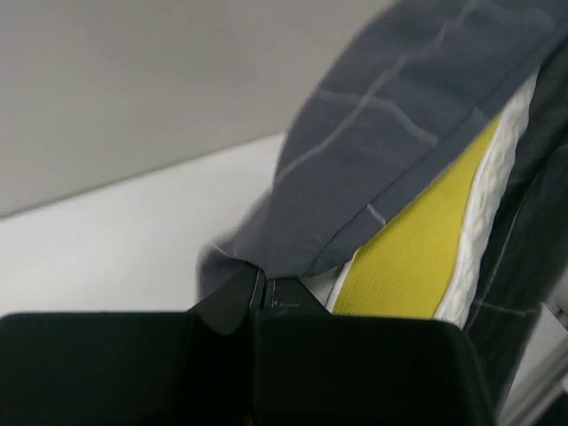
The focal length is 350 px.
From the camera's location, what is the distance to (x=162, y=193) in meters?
0.695

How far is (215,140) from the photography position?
0.695 meters

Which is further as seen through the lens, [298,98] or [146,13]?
[298,98]

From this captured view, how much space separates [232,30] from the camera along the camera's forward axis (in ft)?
1.669

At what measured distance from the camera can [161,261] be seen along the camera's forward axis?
0.627m

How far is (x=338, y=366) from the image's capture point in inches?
1.22

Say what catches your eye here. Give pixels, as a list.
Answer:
- pillowcase (399, 116)
- pillow (417, 257)

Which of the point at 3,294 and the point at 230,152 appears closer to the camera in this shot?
the point at 3,294

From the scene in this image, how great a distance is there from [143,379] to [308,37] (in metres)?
0.657

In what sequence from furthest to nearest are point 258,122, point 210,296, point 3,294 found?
point 258,122 > point 3,294 > point 210,296

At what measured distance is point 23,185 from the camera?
0.537 metres

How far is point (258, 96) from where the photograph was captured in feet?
2.151

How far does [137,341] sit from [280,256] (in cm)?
7.6

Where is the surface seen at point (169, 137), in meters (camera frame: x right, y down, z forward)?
(-0.203, -0.141, 0.620)

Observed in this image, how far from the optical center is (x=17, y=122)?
452 mm

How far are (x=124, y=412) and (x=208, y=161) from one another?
735mm

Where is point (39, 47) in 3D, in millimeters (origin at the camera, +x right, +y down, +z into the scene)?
(-280, -193, 395)
